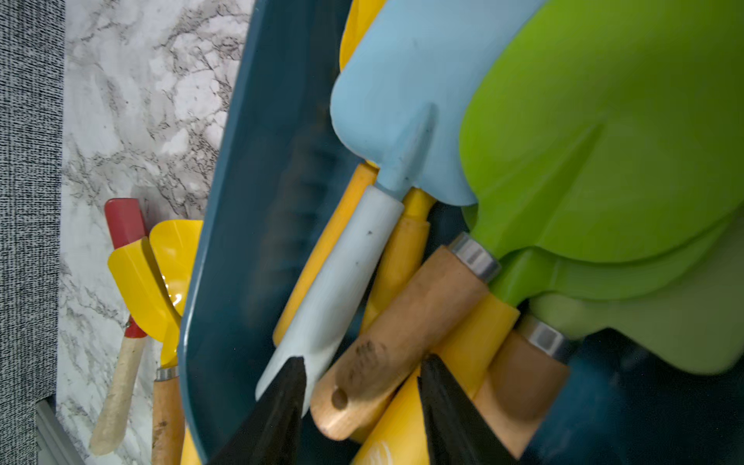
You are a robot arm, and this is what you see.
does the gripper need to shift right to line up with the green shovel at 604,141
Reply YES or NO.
YES

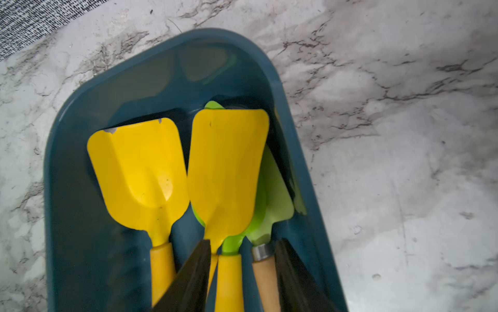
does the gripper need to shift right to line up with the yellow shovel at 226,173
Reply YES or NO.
NO

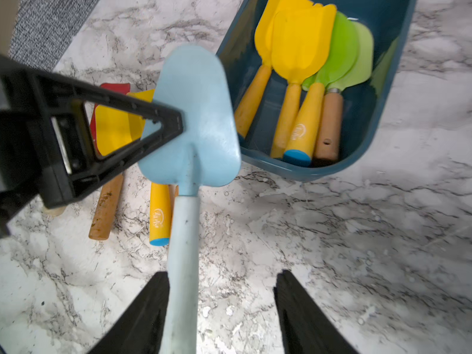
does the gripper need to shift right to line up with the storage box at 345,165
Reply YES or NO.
YES

